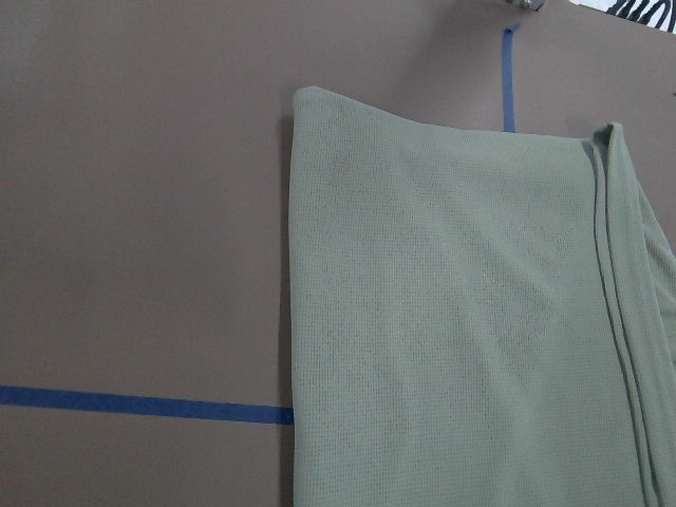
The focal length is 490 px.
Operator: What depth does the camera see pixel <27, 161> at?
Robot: 30.8 centimeters
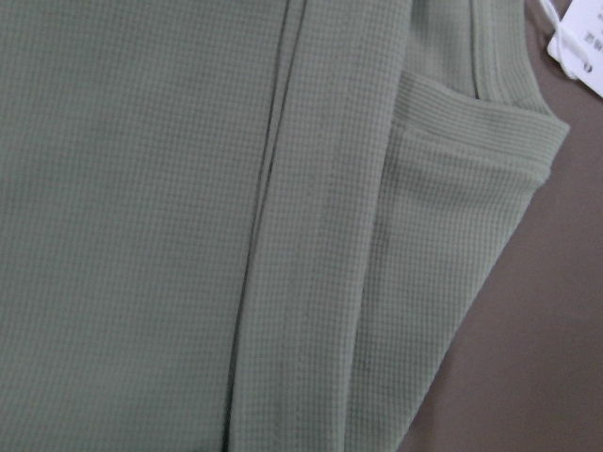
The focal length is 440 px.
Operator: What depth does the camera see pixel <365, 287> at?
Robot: 15.8 centimeters
